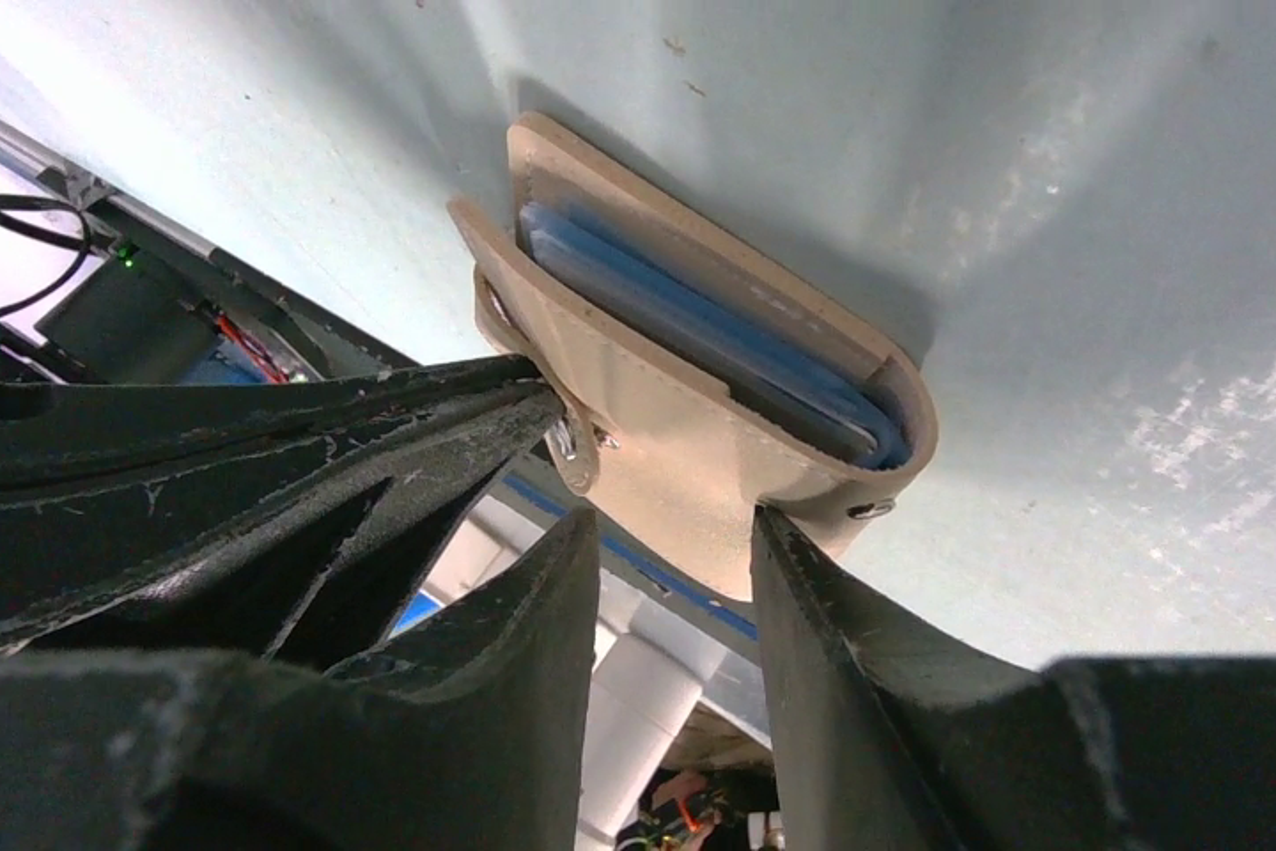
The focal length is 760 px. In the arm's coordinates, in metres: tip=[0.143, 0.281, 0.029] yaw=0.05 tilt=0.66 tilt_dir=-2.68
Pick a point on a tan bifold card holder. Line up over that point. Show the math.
Tan bifold card holder: at (669, 452)
Where the gripper would land: (680, 509)
Offset right in the picture ≈ -0.003 m
Offset up in the picture ≈ 0.023 m
Picture right, in the arm's axes = (cos(yaw), sin(yaw)) = (cos(0.05), sin(0.05)) = (0.999, 0.050)
Picture up, in the arm's axes = (-sin(yaw), cos(yaw)) = (-0.050, 0.999)
Move = offset right × picture right + offset up × picture up = -0.003 × (0.999, 0.050) + 0.023 × (-0.050, 0.999) = (-0.004, 0.023) m
New position = tip + move = (0.143, 0.281) + (-0.004, 0.023) = (0.139, 0.304) m
Distance to move = √((-0.004)² + 0.023²) = 0.023 m
Already lined up (within 0.02 m)? 0.023 ≥ 0.02, so no
